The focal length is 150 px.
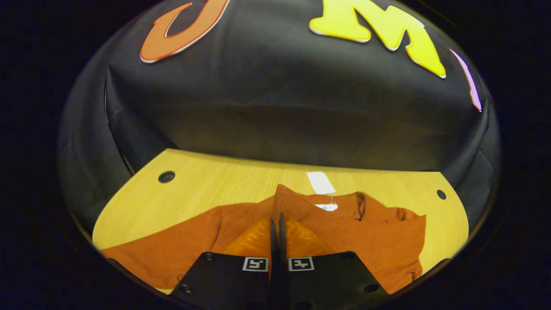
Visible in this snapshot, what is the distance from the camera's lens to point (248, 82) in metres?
0.25

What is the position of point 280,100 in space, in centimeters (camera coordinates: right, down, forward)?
(0.9, -12.0, 27.3)

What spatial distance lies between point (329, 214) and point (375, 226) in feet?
0.34

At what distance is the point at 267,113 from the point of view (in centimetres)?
29.7

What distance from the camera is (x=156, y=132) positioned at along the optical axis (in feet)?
1.15

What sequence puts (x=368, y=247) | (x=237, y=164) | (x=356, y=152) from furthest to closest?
(x=237, y=164) → (x=356, y=152) → (x=368, y=247)

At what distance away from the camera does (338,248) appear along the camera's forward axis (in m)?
0.18

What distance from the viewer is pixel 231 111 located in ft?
0.99

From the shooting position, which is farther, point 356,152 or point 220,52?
point 356,152

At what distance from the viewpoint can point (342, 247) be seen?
6.94 inches

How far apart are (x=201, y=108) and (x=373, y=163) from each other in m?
0.48

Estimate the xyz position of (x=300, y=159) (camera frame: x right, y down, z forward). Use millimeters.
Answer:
(66, 13, 389)

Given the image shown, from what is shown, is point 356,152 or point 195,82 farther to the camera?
point 356,152

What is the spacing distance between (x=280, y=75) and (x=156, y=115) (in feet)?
1.15

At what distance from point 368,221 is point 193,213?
34.4cm

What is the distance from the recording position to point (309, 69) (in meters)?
0.22

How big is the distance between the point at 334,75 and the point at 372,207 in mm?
307

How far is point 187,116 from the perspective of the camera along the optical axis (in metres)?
0.32

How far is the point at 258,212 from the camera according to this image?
0.820 ft

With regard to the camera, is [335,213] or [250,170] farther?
[250,170]

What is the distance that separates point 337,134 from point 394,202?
24.6 centimetres

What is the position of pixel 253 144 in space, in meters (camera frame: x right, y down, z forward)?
(-0.055, -0.029, 0.370)

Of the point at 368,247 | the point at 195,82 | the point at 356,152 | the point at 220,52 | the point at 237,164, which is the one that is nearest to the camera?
the point at 368,247
